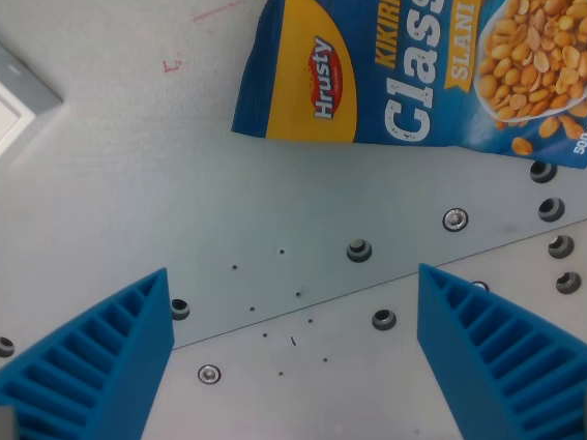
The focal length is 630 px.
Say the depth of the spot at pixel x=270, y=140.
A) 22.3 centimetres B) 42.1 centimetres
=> B) 42.1 centimetres
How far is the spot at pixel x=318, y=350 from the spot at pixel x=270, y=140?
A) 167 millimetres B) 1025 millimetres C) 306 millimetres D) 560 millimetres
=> A) 167 millimetres
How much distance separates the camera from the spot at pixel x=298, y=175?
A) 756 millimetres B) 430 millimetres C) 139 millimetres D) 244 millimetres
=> B) 430 millimetres
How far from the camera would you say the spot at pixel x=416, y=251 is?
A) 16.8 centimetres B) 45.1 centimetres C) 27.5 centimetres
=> B) 45.1 centimetres
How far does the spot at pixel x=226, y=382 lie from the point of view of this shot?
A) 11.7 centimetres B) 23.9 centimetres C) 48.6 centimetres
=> C) 48.6 centimetres
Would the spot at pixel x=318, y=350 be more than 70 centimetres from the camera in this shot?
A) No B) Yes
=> A) No
